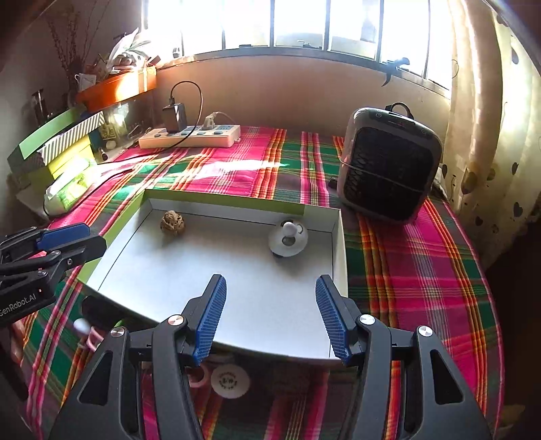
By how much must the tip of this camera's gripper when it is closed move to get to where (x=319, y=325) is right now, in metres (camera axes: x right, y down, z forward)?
(0.040, 0.045, 0.026)

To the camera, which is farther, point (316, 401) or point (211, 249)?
point (211, 249)

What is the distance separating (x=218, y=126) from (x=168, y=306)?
0.400m

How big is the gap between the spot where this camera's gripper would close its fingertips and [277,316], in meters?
0.050

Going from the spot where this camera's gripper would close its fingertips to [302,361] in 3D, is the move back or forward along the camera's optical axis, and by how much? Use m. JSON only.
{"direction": "back", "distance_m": 0.019}

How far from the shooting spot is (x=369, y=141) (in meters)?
0.190

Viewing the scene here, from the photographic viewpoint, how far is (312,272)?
19.1cm

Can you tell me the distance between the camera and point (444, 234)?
232 mm

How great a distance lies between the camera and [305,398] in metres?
0.113

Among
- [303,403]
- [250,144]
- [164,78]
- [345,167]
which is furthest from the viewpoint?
[164,78]

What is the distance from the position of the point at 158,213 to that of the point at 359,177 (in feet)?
0.839

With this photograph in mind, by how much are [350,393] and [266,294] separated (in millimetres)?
113

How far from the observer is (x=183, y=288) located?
17.7 centimetres

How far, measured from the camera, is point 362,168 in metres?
0.212

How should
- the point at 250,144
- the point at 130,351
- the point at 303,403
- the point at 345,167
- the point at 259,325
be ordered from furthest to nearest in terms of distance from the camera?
1. the point at 250,144
2. the point at 345,167
3. the point at 259,325
4. the point at 303,403
5. the point at 130,351

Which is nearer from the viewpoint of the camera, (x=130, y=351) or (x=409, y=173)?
(x=130, y=351)

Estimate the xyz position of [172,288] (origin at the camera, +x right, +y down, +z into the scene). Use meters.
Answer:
(-0.091, 0.058, 0.176)

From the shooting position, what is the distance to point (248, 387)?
10.7 cm

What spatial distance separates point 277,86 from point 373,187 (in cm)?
41.1

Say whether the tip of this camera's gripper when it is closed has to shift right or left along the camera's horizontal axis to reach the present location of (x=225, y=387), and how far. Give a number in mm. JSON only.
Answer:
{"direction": "left", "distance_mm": 30}

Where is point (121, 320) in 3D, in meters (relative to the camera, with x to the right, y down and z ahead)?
(-0.116, 0.073, 0.121)

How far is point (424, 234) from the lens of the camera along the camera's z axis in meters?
0.231

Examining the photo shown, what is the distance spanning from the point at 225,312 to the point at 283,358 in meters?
0.069

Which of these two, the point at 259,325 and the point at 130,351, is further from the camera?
the point at 259,325

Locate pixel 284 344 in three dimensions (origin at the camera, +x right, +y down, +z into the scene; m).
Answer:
(0.012, 0.092, 0.145)

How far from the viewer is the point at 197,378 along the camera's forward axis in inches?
4.31

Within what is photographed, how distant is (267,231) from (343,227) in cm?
9.1
